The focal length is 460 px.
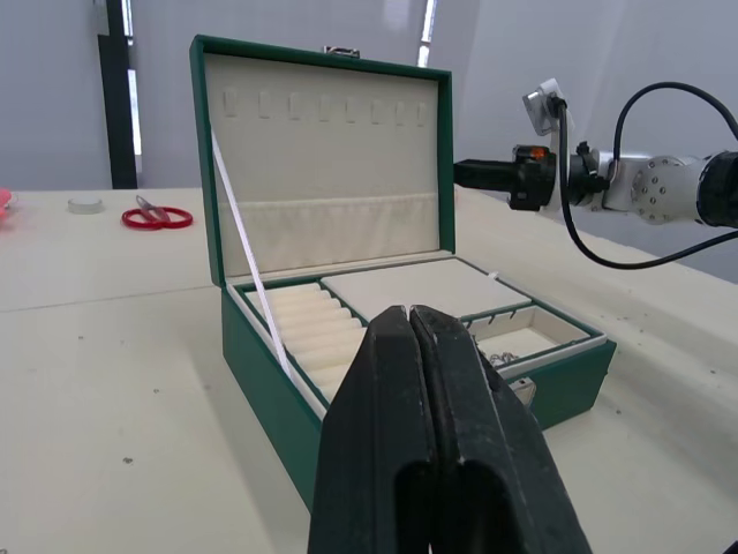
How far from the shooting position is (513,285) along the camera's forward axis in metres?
0.379

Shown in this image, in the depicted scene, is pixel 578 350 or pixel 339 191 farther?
pixel 339 191

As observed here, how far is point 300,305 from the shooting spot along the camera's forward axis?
1.030 ft

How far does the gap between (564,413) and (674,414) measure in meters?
0.100

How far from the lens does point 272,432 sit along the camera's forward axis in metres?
0.262

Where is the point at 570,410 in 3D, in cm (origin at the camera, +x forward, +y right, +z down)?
(31.3, 13.9, 9.3)

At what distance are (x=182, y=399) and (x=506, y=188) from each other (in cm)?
33.7

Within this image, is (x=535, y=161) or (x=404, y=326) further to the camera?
(x=535, y=161)

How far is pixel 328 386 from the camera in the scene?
23.4cm

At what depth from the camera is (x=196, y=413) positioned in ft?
0.936

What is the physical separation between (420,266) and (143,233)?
14.42 inches

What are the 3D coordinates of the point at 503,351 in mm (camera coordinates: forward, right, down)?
(318, 94, 53)

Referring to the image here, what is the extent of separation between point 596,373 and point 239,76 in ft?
1.060

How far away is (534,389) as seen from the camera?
26.3 centimetres

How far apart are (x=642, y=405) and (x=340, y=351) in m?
0.247

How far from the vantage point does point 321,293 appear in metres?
0.330

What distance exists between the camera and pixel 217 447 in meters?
0.262

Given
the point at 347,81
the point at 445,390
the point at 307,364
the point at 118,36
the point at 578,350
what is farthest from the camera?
the point at 118,36

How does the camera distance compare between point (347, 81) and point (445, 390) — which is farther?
point (347, 81)

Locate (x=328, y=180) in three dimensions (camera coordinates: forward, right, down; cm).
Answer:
(37.1, -3.4, -7.8)

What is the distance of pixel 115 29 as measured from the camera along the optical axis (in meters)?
1.066

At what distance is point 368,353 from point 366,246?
0.331m

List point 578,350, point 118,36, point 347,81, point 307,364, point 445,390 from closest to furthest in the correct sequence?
point 445,390, point 307,364, point 578,350, point 347,81, point 118,36
